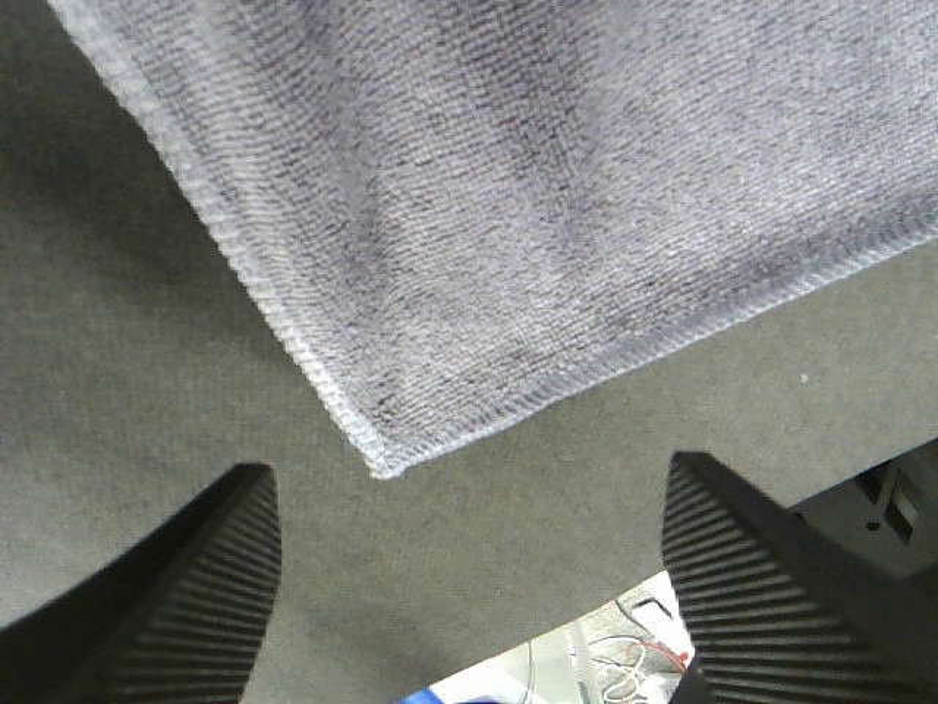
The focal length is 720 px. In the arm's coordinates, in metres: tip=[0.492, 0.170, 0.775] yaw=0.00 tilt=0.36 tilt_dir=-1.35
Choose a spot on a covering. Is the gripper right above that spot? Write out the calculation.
Covering: pixel (396, 330)
Where the gripper would land: (449, 344)
Error right in the image ≈ -0.011 m
Error up in the image ≈ 0.004 m
Image right, in the arm's axes = (cos(yaw), sin(yaw)) = (cos(0.00), sin(0.00)) = (1.000, 0.000)
Image up, in the arm's axes = (-sin(yaw), cos(yaw)) = (0.000, 1.000)
Move = error right · image right + error up · image up = -0.011 · (1.000, 0.000) + 0.004 · (0.000, 1.000) = (-0.011, 0.004) m
Target = tip + move = (0.492, 0.170) + (-0.011, 0.004) = (0.481, 0.174) m
Distance to move = √((-0.011)² + 0.004²) = 0.012 m
Lined up (within 0.02 m)? 0.012 < 0.02, so yes
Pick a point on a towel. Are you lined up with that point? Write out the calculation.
Towel: pixel (557, 192)
Where the gripper would land: (449, 344)
Error right in the image ≈ 0.019 m
Error up in the image ≈ 0.035 m
Image right, in the arm's axes = (cos(yaw), sin(yaw)) = (cos(0.00), sin(0.00)) = (1.000, 0.000)
Image up, in the arm's axes = (-sin(yaw), cos(yaw)) = (0.000, 1.000)
Move = error right · image right + error up · image up = 0.019 · (1.000, 0.000) + 0.035 · (0.000, 1.000) = (0.019, 0.035) m
Target = tip + move = (0.492, 0.170) + (0.019, 0.035) = (0.511, 0.205) m
Distance to move = √(0.019² + 0.035²) = 0.040 m
Lined up (within 0.02 m)? 0.040 ≥ 0.02, so no
